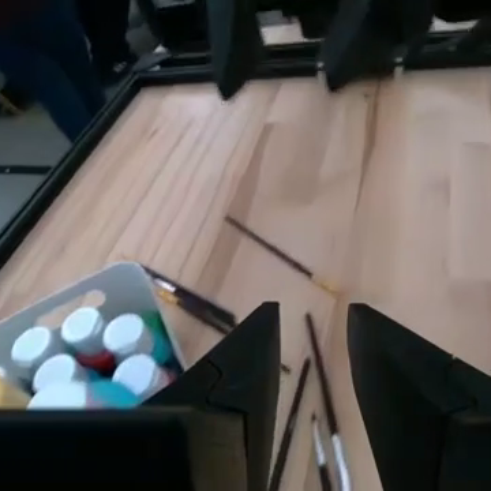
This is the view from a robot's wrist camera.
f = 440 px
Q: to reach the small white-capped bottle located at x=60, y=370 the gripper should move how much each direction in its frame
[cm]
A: Move 14.2 centimeters left, 10.6 centimeters down and 13.1 centimeters forward.
